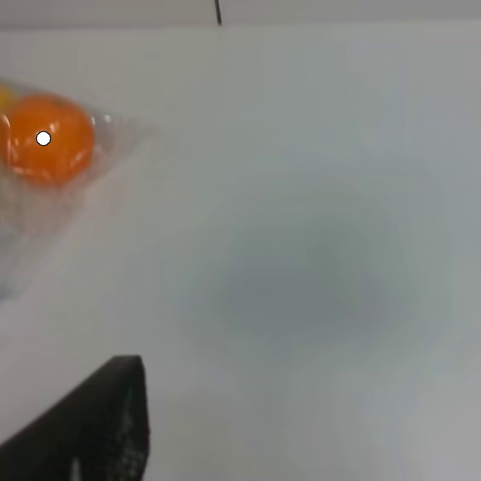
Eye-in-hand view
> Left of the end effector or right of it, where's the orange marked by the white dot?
Left.
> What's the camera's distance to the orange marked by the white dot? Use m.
~0.465 m.
